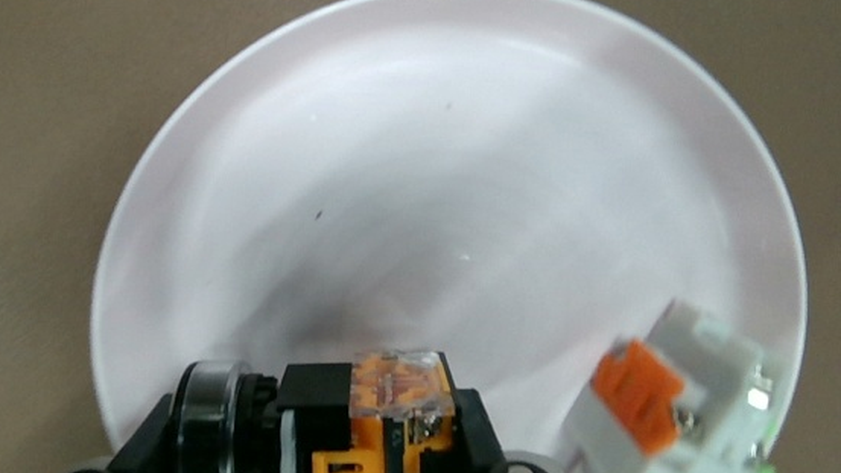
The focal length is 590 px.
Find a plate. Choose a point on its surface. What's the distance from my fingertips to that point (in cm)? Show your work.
Where the fingertips would meet: pixel (318, 412), depth ≈ 16.4 cm
Plate: pixel (484, 172), depth ≈ 16.0 cm
Ahead = object depth - fingertip depth = 16.0 - 16.4 = -0.4 cm
Right of the fingertips ≈ 4.5 cm
Down from the fingertips ≈ -6.7 cm
Distance = sqrt(ahead^2 + right^2 + down^2) = sqrt((-0.4)^2 + 4.5^2 + (-6.7)^2) = 8.1 cm
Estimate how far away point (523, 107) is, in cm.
15.6
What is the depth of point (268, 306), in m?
0.17
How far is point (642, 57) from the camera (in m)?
0.14
